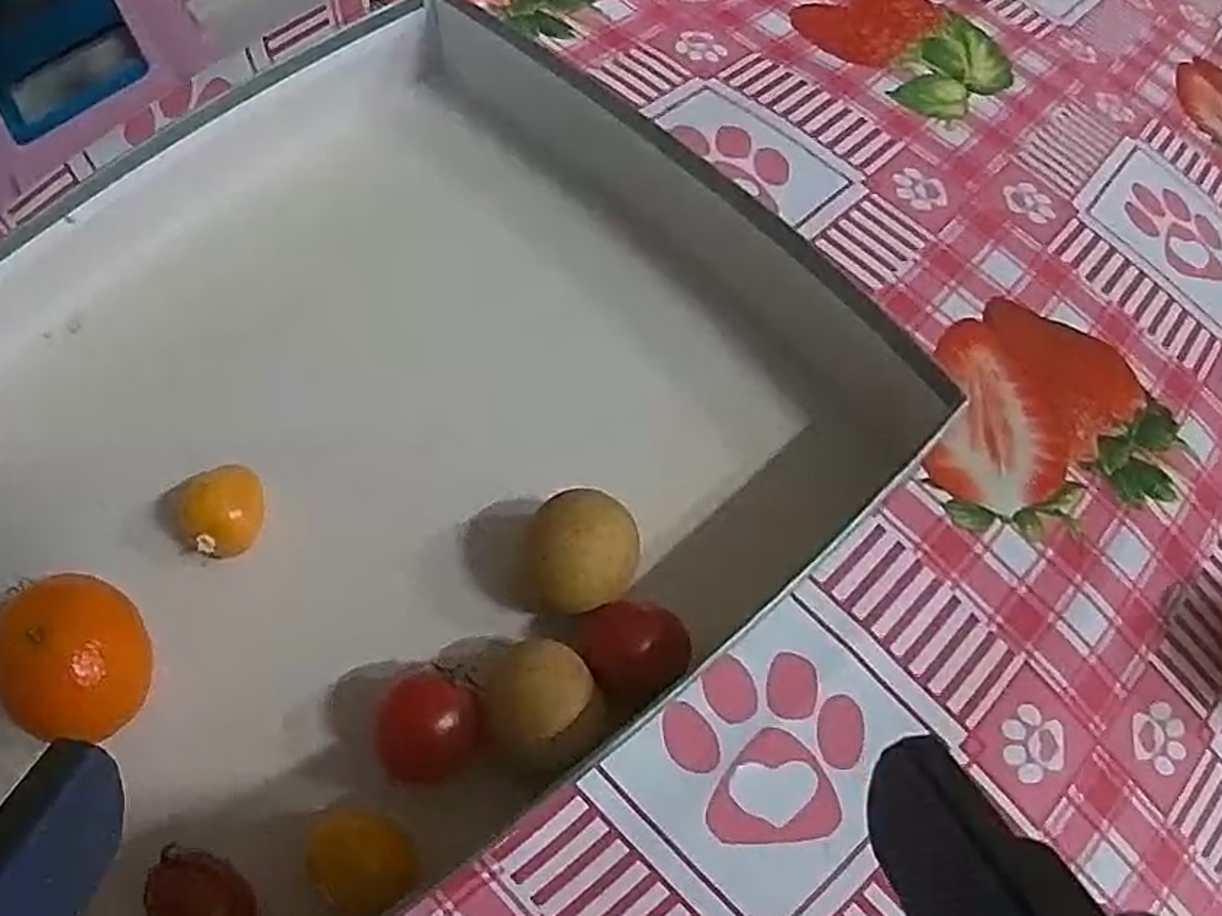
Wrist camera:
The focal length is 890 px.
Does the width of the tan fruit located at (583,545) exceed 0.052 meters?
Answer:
No
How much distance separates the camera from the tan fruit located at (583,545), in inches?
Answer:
Around 7.3 inches.
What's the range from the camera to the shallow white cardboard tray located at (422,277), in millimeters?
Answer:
Looks like 248 millimeters.
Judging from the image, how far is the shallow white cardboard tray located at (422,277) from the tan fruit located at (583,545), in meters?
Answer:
Looks like 0.103 meters.
